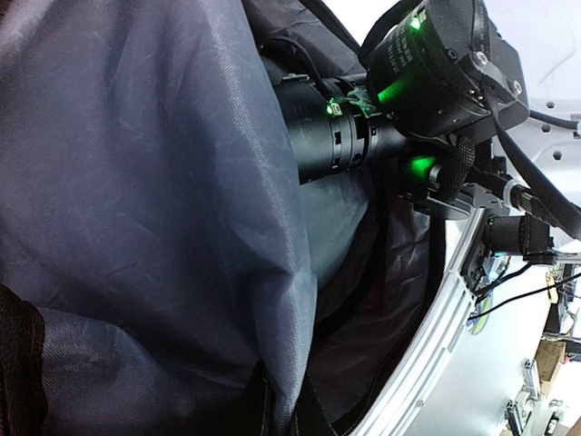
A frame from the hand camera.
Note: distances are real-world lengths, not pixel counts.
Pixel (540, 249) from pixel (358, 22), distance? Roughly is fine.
38 cm

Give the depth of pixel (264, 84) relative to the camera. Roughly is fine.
11 cm

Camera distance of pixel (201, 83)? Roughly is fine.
11 cm

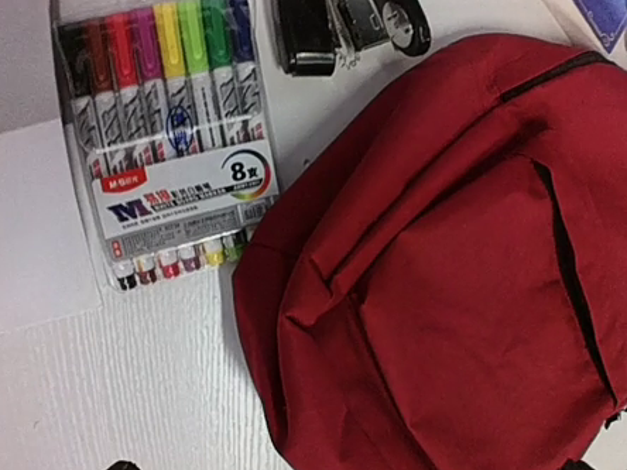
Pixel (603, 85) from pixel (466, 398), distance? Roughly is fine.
24 cm

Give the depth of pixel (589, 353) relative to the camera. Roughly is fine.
32 cm

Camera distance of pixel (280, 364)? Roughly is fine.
21 cm

